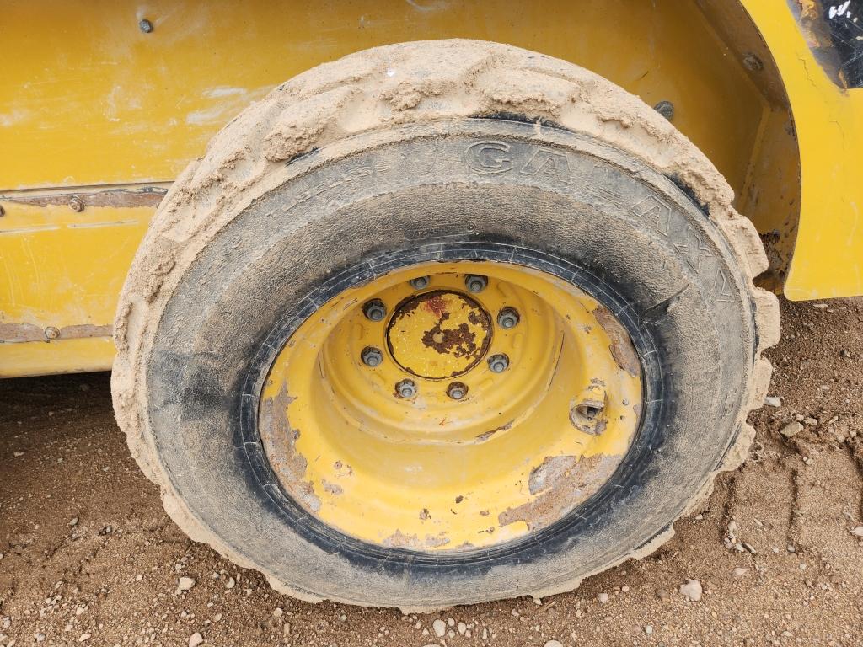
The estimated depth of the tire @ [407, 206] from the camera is one hundred centimetres.
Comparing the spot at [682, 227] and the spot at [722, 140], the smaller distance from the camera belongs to the spot at [682, 227].
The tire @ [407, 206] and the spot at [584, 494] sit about fifty centimetres from each other.
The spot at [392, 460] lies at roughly one hundred thirty-two centimetres from the camera.
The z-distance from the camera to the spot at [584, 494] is one hundred twenty-two centimetres.
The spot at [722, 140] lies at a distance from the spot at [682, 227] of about thirty-six centimetres.
